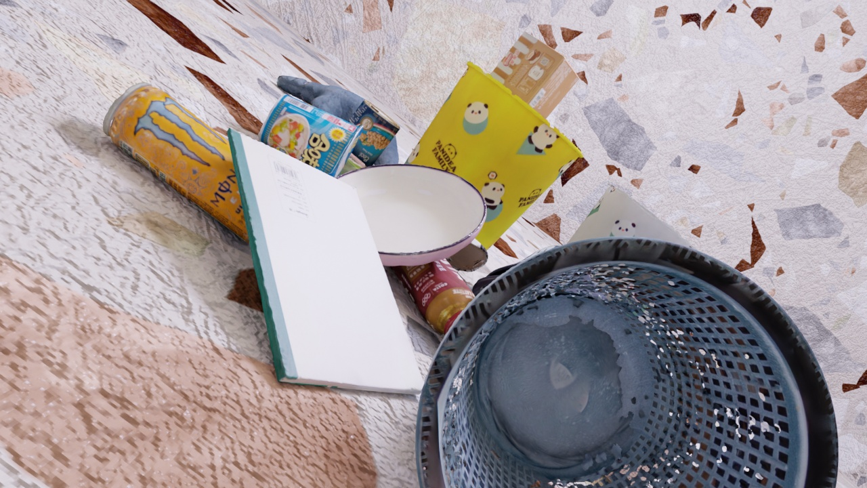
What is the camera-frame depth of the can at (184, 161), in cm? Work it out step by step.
Edge pixels: (103, 124), (247, 231)
Real size across the view ≈ 14.7 cm
Apparent size = √((247 − 103)² + (231 − 124)²) = 179 px
Focal length ≈ 620 px
Distance = focal length × real size ÷ apparent size = 620 × 14.7 ÷ 179 = 50.9 cm
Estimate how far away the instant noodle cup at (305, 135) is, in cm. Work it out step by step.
Edge pixels: (268, 115), (350, 154)
Real size across the view ≈ 11.9 cm
Apparent size = √((350 − 268)² + (154 − 115)²) = 91 px
Distance = focal length × real size ÷ apparent size = 620 × 11.9 ÷ 91 = 81.1 cm
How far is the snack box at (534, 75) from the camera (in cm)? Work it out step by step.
Edge pixels: (509, 50), (565, 95)
Real size across the view ≈ 11.7 cm
Apparent size = √((565 − 509)² + (95 − 50)²) = 72 px
Distance = focal length × real size ÷ apparent size = 620 × 11.7 ÷ 72 = 100.8 cm
